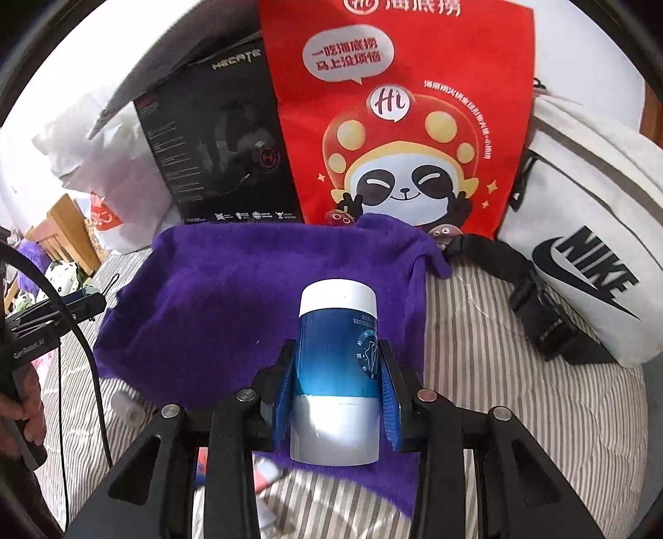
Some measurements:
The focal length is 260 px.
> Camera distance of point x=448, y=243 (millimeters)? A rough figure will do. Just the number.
258
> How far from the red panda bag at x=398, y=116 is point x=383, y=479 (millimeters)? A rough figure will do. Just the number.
259
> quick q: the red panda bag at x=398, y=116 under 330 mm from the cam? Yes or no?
yes
